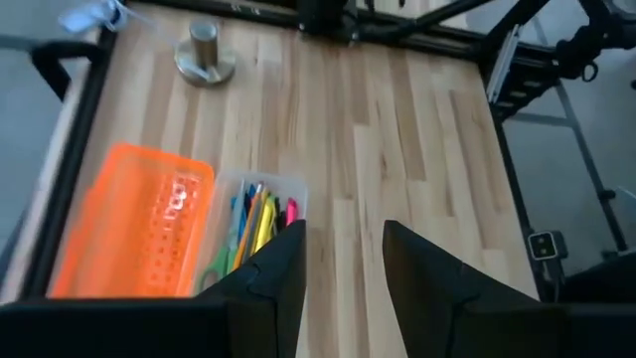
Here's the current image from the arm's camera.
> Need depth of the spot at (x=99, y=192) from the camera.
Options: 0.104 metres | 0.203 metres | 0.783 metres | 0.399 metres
0.399 metres
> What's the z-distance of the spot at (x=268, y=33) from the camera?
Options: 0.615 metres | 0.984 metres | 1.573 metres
0.615 metres
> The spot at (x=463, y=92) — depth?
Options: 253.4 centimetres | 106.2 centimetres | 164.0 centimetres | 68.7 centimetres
68.7 centimetres
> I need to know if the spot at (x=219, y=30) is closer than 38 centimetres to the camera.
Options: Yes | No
No
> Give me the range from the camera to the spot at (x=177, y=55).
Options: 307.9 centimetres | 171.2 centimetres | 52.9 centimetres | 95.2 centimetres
52.9 centimetres
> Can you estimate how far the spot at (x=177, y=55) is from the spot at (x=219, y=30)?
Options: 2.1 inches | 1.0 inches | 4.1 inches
4.1 inches
